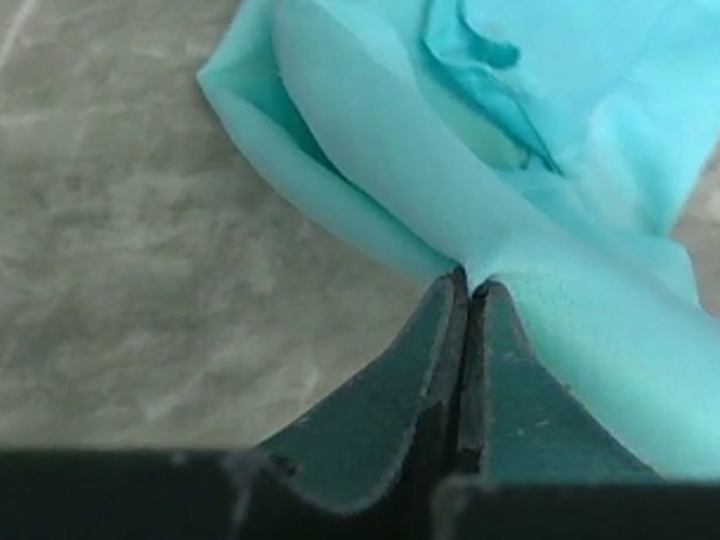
depth of the point at x=272, y=246: 31.6 centimeters.
depth reading for the point at x=692, y=206: 41.8 centimeters.
the point at x=640, y=229 z distance from camera: 37.7 centimeters.
